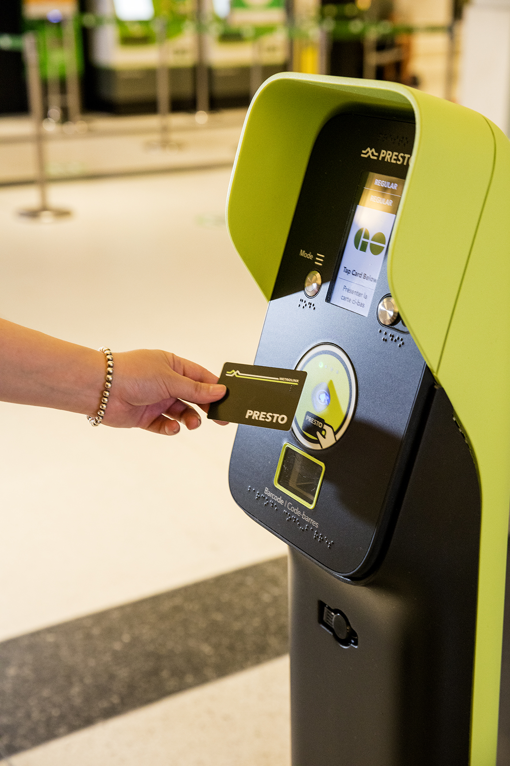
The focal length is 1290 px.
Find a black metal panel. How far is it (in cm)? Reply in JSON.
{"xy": [368, 351], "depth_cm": 104.2}
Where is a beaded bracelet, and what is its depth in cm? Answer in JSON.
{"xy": [106, 388], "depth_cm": 116.3}
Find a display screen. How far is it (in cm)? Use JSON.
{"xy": [366, 242], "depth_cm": 105.9}
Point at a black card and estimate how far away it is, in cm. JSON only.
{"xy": [258, 396], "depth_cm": 107.8}
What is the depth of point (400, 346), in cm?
102.0
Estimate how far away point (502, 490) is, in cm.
107.2
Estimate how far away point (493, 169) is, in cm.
97.7
